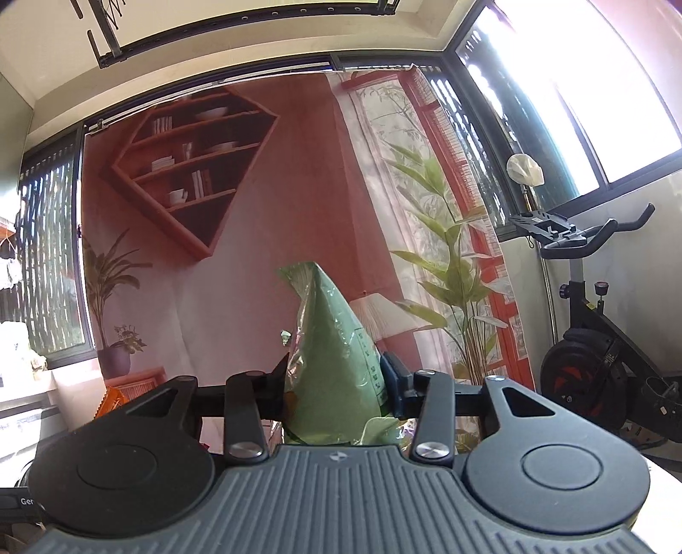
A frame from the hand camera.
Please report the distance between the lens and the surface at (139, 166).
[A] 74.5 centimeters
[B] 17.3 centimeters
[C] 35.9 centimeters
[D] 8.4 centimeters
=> A
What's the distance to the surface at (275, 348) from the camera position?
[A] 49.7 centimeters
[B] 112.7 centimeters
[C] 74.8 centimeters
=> C
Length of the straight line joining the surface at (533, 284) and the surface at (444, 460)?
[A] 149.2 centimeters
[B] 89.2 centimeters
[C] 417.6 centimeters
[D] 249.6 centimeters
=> A
